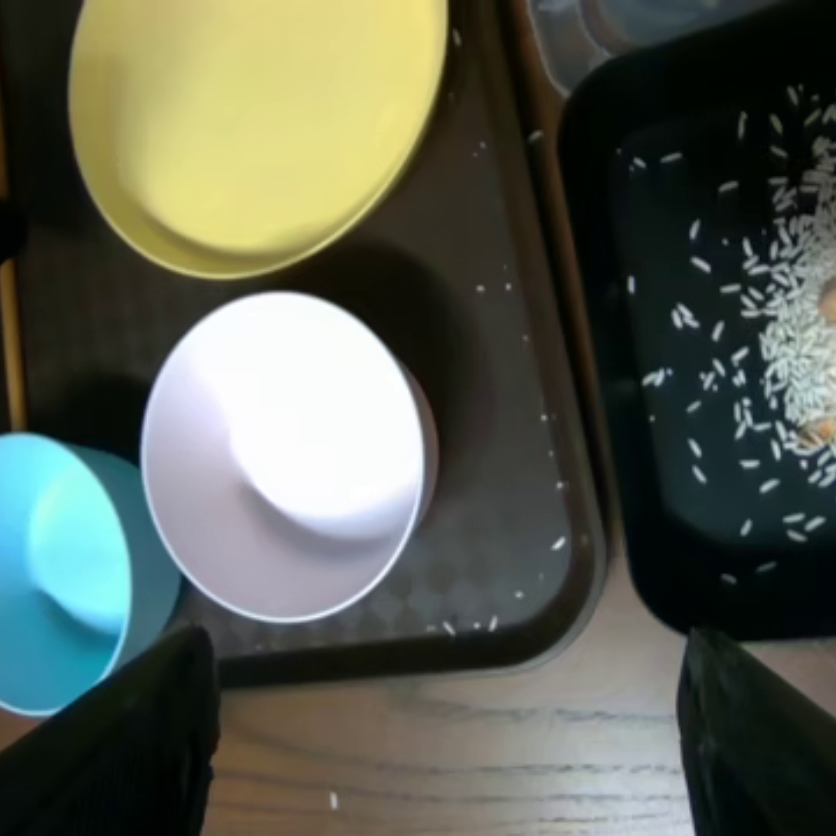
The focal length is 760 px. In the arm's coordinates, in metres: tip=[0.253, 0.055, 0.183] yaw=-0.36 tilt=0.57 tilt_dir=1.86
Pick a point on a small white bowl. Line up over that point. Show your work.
Small white bowl: at (289, 428)
Going straight down, the gripper lands at: (626, 526)
Error right in the picture ~ -0.140 m
Error up in the picture ~ 0.033 m
Picture right, in the arm's axes = (cos(yaw), sin(yaw)) = (cos(-0.36), sin(-0.36)) = (0.936, -0.352)
Picture up, in the arm's axes = (-sin(yaw), cos(yaw)) = (0.352, 0.936)
Move = error right * picture right + error up * picture up = -0.140 * (0.936, -0.352) + 0.033 * (0.352, 0.936) = (-0.119, 0.080) m
Target = tip + move = (0.253, 0.055) + (-0.119, 0.080) = (0.134, 0.135) m
Distance to move = sqrt((-0.119)**2 + 0.080**2) = 0.143 m
Already lined up (within 0.02 m)? 0.143 >= 0.02, so no
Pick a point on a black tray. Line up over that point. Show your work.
Black tray: at (656, 105)
Going straight down, the gripper lands at: (626, 526)
Error right in the picture ~ 0.011 m
Error up in the picture ~ 0.145 m
Picture right, in the arm's axes = (cos(yaw), sin(yaw)) = (cos(-0.36), sin(-0.36)) = (0.936, -0.352)
Picture up, in the arm's axes = (-sin(yaw), cos(yaw)) = (0.352, 0.936)
Move = error right * picture right + error up * picture up = 0.011 * (0.936, -0.352) + 0.145 * (0.352, 0.936) = (0.061, 0.132) m
Target = tip + move = (0.253, 0.055) + (0.061, 0.132) = (0.314, 0.187) m
Distance to move = sqrt(0.061**2 + 0.132**2) = 0.145 m
Already lined up (within 0.02 m)? 0.145 >= 0.02, so no
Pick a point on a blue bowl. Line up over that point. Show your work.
Blue bowl: at (52, 565)
Going straight down, the gripper lands at: (626, 526)
Error right in the picture ~ -0.276 m
Error up in the picture ~ -0.034 m
Picture right, in the arm's axes = (cos(yaw), sin(yaw)) = (cos(-0.36), sin(-0.36)) = (0.936, -0.352)
Picture up, in the arm's axes = (-sin(yaw), cos(yaw)) = (0.352, 0.936)
Move = error right * picture right + error up * picture up = -0.276 * (0.936, -0.352) + (-0.034) * (0.352, 0.936) = (-0.270, 0.065) m
Target = tip + move = (0.253, 0.055) + (-0.270, 0.065) = (-0.017, 0.120) m
Distance to move = sqrt((-0.270)**2 + 0.065**2) = 0.278 m
Already lined up (within 0.02 m)? 0.278 >= 0.02, so no
